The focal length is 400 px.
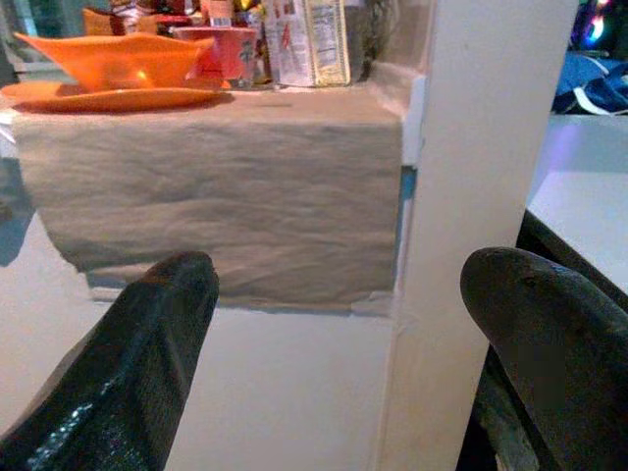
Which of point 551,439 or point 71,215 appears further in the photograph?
point 71,215

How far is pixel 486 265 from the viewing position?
96 mm

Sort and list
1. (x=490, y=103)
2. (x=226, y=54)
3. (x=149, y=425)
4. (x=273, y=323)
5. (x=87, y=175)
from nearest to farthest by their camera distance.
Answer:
(x=149, y=425) < (x=490, y=103) < (x=87, y=175) < (x=273, y=323) < (x=226, y=54)

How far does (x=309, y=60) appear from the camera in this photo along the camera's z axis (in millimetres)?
617

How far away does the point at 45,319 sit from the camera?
464 mm

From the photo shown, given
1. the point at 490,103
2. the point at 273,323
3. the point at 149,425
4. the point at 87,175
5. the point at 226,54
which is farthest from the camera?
the point at 226,54

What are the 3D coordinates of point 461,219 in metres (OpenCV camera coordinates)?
(0.131, -0.010, 0.352)

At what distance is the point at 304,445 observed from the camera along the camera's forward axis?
1.739ft

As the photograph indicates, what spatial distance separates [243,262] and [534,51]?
297 mm

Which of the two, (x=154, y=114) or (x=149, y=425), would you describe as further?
(x=154, y=114)

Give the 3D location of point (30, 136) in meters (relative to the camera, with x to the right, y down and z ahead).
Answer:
(-0.243, -0.081, 0.341)

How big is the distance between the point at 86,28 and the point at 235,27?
35.3 cm

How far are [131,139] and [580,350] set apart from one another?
1.148ft

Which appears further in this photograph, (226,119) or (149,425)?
(226,119)

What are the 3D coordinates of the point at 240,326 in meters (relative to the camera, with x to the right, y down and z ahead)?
(-0.081, 0.106, 0.443)

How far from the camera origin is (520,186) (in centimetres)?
33.5

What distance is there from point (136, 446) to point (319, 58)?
0.64 meters

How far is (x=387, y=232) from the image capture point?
0.36 meters

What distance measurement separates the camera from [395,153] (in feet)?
1.08

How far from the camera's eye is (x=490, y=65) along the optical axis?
29.3 centimetres

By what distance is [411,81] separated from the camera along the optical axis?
31.9 cm

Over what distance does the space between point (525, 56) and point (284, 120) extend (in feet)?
0.61

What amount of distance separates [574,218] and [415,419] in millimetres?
292
